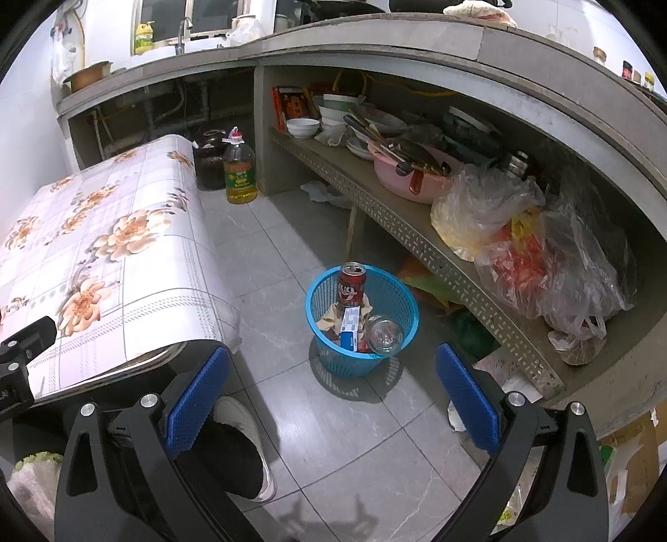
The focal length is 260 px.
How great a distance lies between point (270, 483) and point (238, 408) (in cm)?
20.2

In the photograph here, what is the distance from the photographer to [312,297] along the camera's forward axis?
57.1 cm

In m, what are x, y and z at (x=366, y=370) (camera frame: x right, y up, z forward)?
(0.091, -0.235, 0.605)

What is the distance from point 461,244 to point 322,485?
0.622 m

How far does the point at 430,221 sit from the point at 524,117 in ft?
1.131

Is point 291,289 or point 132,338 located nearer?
point 132,338

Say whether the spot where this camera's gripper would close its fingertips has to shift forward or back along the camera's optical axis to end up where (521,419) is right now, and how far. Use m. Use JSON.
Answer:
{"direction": "back", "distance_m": 0.078}

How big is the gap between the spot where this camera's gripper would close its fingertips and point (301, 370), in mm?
583

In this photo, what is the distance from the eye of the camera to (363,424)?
57.0cm

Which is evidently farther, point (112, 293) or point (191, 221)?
point (191, 221)

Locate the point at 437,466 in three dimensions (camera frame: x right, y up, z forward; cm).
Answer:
(28.0, -49.6, 48.4)

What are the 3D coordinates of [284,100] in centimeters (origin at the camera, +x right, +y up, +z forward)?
(-19.3, 73.4, 87.9)

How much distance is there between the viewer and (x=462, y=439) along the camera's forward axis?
0.532 meters

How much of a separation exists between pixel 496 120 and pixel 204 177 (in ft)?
4.429

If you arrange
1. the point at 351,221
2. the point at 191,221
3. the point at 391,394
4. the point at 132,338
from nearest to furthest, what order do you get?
the point at 132,338, the point at 191,221, the point at 391,394, the point at 351,221

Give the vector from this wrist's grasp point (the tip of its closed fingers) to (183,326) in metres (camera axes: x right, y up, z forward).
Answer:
(-0.127, -0.007, 0.062)

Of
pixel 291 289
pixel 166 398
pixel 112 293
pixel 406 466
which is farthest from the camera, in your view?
pixel 291 289

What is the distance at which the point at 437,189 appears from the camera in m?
0.514

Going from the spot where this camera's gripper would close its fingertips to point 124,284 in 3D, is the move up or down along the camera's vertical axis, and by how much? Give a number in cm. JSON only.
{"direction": "up", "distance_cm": 2.7}

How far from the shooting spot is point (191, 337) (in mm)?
188

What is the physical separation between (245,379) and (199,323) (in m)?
0.500

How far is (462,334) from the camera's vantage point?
0.724 meters

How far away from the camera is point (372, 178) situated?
2.165ft

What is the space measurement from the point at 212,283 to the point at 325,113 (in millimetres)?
841

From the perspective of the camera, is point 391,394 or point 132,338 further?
point 391,394

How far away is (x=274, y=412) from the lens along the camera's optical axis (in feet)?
1.887

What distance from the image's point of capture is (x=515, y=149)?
0.537 metres
